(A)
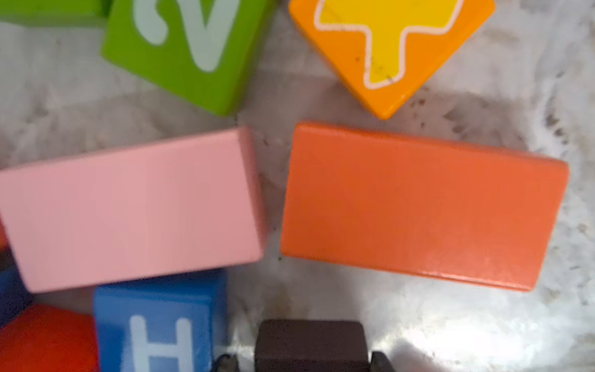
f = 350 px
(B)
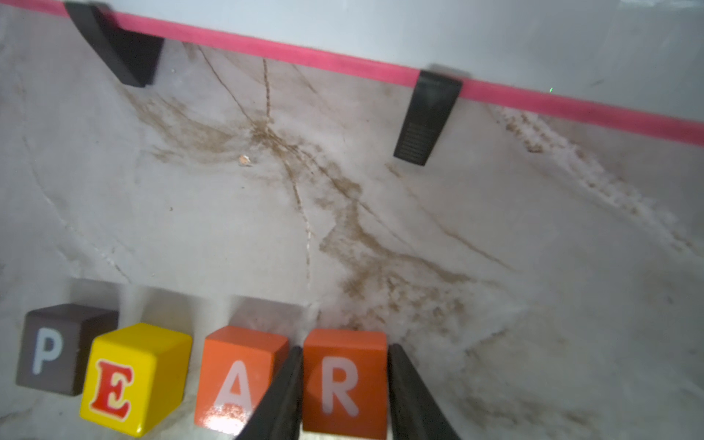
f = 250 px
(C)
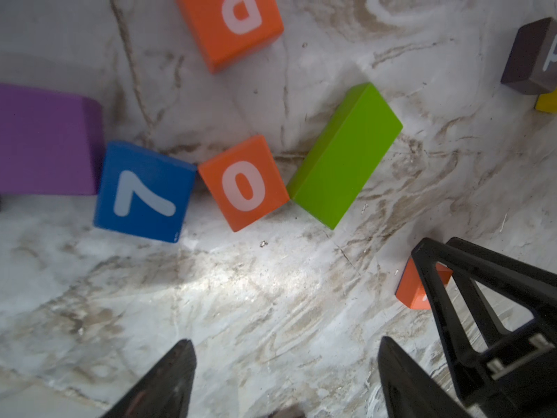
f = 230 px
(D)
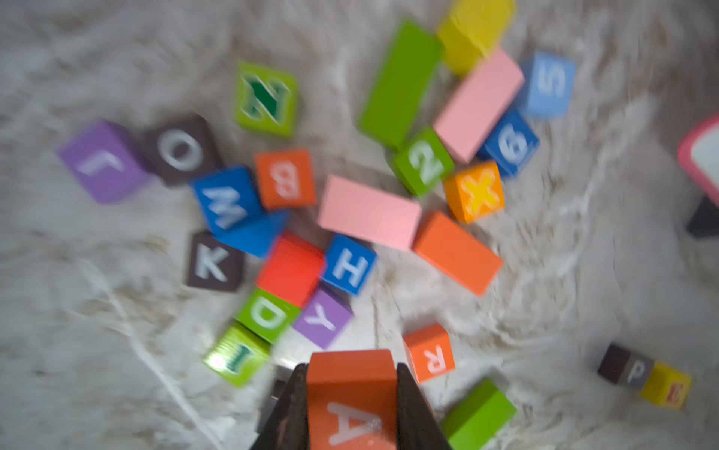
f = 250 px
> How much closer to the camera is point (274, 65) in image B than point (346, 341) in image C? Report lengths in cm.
5.3 cm
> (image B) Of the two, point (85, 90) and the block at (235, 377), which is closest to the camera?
the block at (235, 377)
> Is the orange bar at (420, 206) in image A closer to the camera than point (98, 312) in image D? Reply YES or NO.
YES
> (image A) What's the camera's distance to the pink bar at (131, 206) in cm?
7.9 cm
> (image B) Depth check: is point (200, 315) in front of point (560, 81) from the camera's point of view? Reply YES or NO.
NO
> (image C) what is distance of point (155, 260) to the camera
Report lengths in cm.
11.1 cm
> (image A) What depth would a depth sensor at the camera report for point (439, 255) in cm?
7.9 cm
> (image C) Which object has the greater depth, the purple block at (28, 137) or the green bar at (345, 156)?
the green bar
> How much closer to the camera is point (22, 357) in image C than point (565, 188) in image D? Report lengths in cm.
8.6 cm
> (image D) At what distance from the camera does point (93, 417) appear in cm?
16.7 cm
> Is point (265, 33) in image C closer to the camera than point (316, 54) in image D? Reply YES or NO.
YES
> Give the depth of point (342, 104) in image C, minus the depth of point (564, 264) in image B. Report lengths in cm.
2.2 cm
